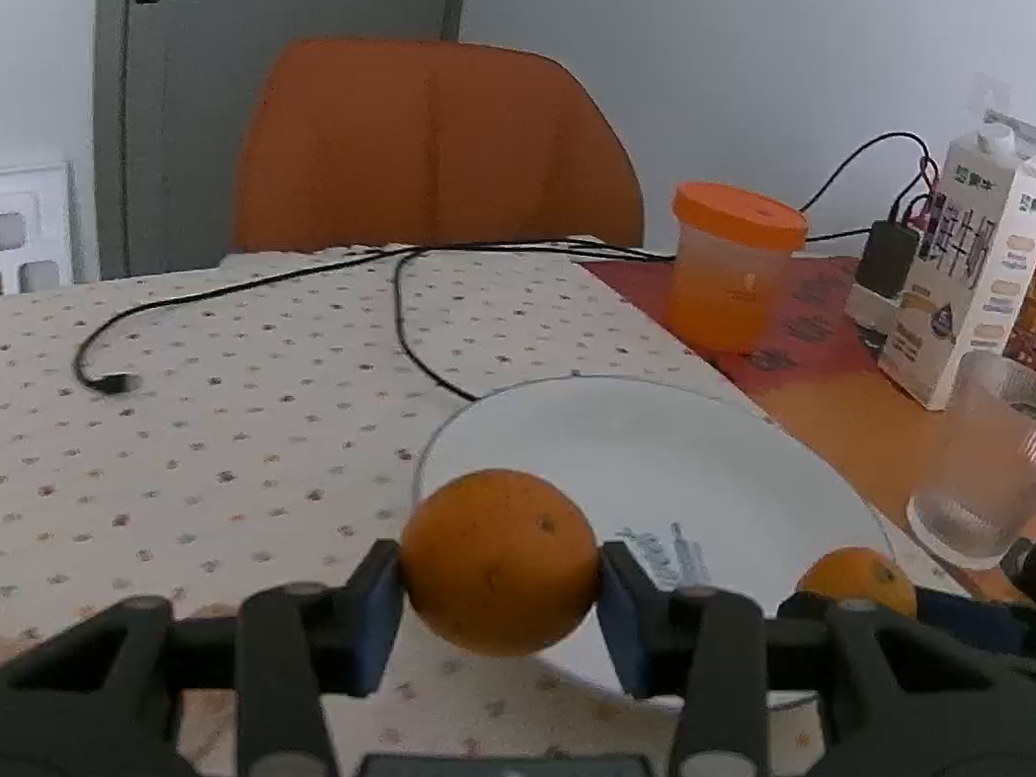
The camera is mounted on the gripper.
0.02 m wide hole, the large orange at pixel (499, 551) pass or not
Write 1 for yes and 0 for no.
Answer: 0
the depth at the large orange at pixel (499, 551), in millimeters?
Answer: roughly 131 mm
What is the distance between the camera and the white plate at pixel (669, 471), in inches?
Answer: roughly 14.0 in
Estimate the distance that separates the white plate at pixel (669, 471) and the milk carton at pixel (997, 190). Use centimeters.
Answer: roughly 32.2 cm
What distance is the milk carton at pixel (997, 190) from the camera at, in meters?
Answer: roughly 0.414 m
